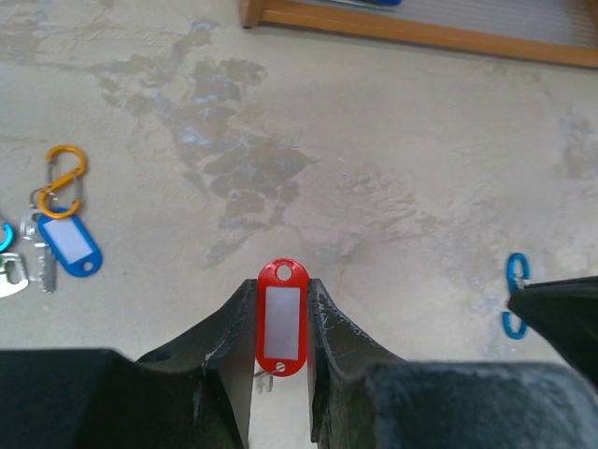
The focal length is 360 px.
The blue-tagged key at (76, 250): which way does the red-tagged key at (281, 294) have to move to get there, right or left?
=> left
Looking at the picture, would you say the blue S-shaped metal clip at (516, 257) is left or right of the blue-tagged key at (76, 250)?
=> right
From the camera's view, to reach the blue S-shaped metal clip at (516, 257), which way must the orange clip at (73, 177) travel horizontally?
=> right
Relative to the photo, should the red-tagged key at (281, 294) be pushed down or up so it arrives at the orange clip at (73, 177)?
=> up
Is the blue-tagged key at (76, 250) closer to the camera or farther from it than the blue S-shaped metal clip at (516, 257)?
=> closer
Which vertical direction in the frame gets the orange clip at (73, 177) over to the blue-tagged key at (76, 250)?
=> down
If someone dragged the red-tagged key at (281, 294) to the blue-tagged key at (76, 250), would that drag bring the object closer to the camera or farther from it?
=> farther
